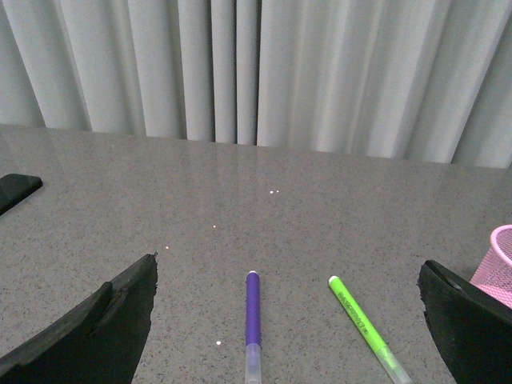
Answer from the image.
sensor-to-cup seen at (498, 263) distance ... 32.1 centimetres
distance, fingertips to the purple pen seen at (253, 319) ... 25.5 centimetres
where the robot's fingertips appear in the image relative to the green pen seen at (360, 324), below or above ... above
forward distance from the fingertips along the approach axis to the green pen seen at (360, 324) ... 14.0 centimetres
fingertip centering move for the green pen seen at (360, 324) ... right 9.9 centimetres / down 20.8 centimetres
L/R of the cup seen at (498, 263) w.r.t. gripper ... right
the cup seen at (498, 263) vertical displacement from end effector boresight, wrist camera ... down 15.0 centimetres
